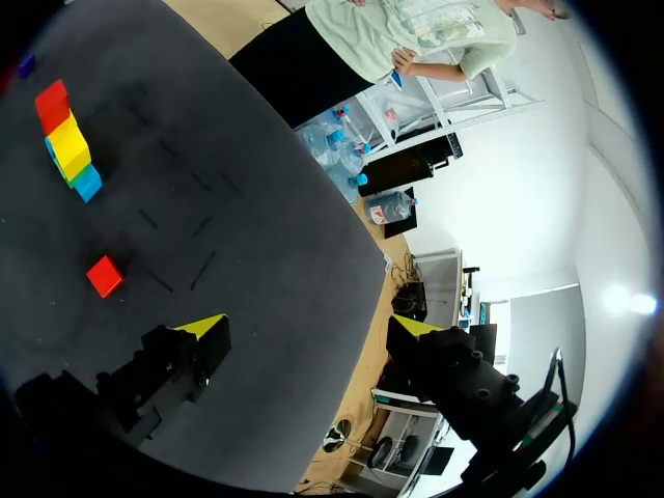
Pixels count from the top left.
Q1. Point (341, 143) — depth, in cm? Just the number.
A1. 114.1

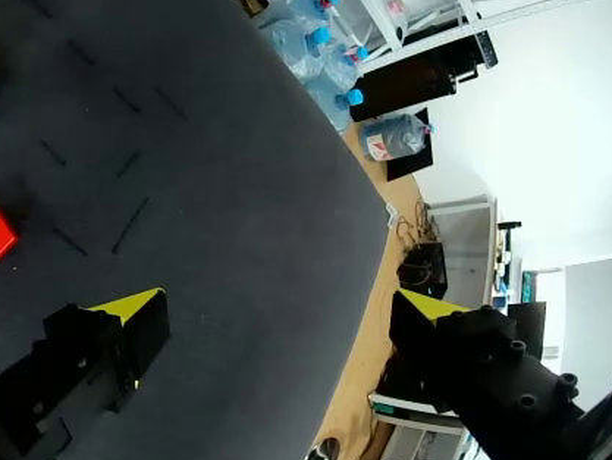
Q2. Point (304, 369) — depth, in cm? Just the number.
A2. 38.7

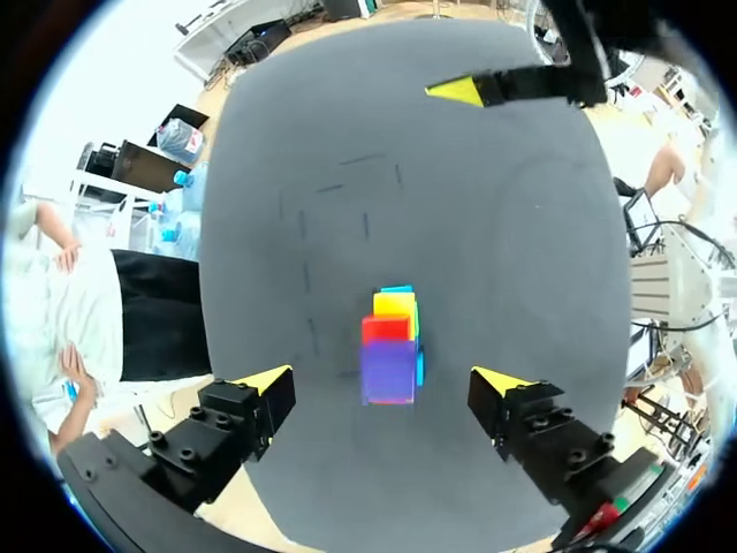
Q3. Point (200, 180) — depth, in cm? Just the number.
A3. 79.6

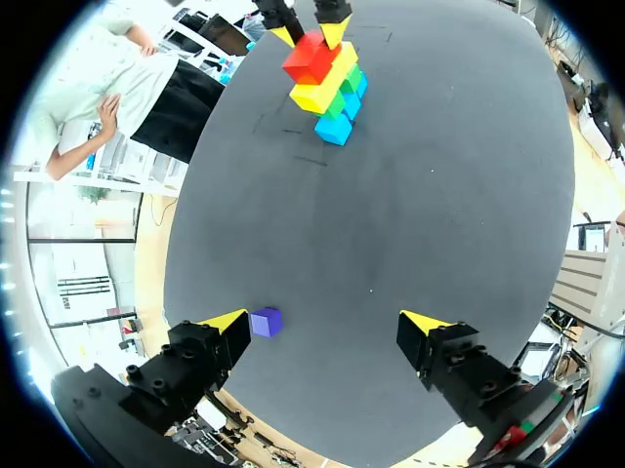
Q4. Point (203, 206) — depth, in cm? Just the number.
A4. 34.0

